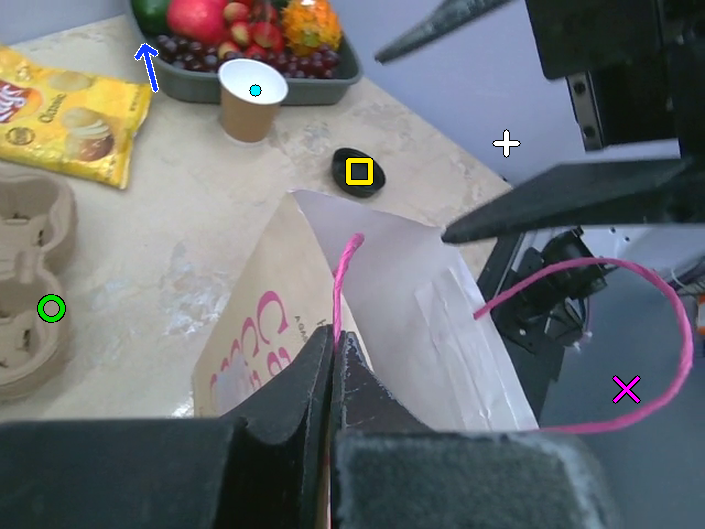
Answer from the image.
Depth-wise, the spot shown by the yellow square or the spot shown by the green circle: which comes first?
the spot shown by the green circle
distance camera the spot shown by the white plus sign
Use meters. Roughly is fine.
0.84 m
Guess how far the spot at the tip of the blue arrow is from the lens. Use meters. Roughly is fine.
0.57 m
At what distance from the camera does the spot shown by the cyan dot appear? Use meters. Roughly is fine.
0.56 m
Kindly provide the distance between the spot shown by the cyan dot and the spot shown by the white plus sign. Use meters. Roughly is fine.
0.51 m
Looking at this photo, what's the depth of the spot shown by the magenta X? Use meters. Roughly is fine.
0.64 m
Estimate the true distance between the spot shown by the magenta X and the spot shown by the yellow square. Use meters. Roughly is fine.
0.53 m
